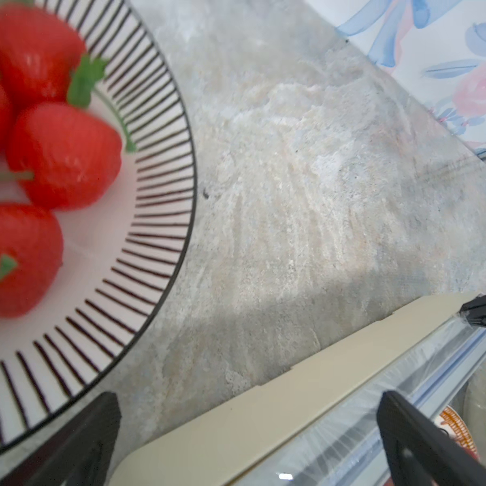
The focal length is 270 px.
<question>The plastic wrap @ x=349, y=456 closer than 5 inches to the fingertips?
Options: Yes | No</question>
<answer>Yes</answer>
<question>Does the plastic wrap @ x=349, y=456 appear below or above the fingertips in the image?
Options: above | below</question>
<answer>below</answer>
